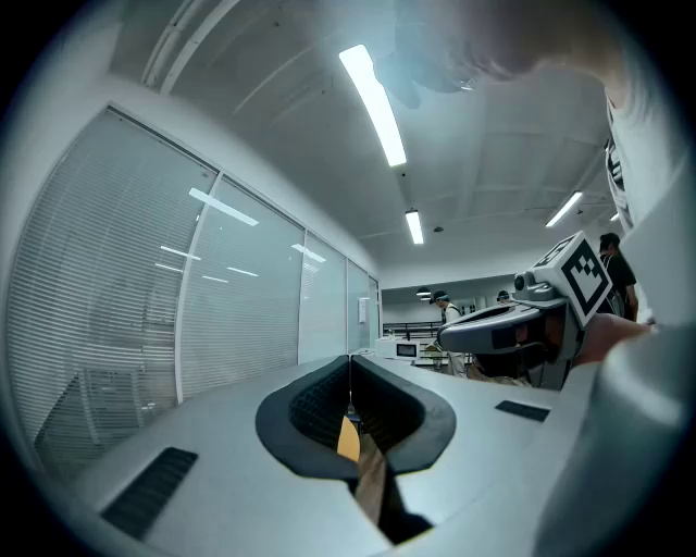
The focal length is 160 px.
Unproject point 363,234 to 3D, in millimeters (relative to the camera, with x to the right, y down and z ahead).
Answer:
(358, -1129, 4187)

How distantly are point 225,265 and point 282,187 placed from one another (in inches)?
47.51

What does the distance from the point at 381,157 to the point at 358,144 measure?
431 mm

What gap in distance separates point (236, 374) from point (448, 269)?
17.530 feet

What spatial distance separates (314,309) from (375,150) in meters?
2.53

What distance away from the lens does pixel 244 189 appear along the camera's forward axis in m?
1.27

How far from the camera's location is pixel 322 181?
265.2 cm

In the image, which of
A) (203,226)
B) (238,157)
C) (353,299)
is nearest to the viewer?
(203,226)

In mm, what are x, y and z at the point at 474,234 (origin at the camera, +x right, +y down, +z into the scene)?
(3795, -1313, 4195)

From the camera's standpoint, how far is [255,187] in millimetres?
1390

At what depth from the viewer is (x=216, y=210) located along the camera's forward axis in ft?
3.41

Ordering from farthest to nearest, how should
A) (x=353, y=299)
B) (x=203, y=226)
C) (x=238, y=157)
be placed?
(x=353, y=299)
(x=238, y=157)
(x=203, y=226)

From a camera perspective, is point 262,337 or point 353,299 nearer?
point 262,337

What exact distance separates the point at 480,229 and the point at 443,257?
139.7 centimetres

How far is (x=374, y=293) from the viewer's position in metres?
4.36

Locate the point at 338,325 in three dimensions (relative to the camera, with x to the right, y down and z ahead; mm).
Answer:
(-178, 763, 2505)

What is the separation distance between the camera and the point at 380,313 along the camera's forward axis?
459.3 cm

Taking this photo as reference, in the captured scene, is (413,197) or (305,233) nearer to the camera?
(305,233)

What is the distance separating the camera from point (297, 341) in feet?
5.50

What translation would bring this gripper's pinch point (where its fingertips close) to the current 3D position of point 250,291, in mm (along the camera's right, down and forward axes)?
(-861, 64, 1165)

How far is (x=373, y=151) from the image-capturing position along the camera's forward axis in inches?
85.35

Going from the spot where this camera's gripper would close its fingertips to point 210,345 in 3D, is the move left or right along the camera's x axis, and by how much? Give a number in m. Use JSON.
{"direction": "left", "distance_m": 0.987}

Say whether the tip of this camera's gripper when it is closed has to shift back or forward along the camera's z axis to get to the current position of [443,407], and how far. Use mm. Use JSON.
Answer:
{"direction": "back", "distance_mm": 62}

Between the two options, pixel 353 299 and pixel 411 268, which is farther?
pixel 411 268

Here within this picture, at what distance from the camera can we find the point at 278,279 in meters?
1.58

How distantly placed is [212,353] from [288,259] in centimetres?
116.5

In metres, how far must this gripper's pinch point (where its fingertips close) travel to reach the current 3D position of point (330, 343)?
2.29
